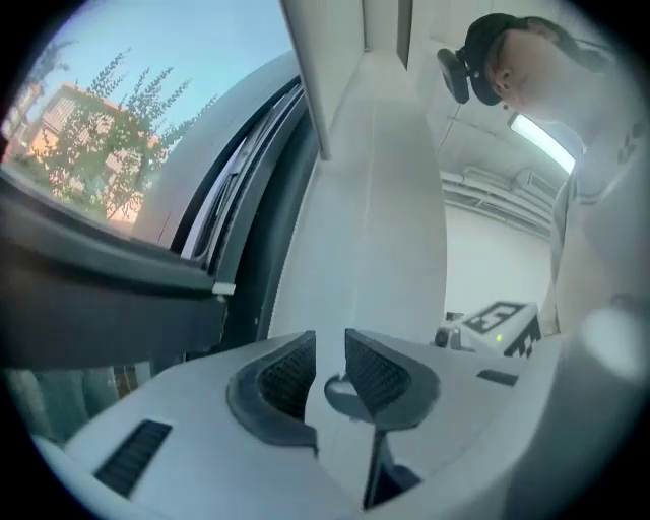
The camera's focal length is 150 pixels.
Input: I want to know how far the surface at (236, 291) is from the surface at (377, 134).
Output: Around 37.4 cm.
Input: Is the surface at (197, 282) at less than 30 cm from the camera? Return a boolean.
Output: True
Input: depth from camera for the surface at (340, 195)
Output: It's about 23.0 cm away.
